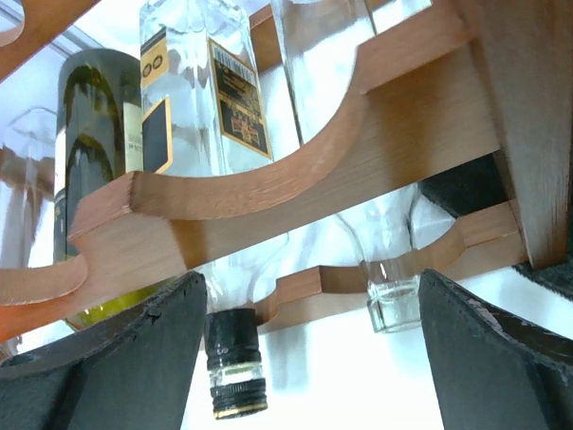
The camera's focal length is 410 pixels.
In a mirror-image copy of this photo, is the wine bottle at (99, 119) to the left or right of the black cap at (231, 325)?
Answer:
right
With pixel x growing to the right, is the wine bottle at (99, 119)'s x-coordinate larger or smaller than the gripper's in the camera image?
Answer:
smaller
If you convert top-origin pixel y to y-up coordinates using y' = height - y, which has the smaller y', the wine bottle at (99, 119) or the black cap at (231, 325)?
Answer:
the black cap
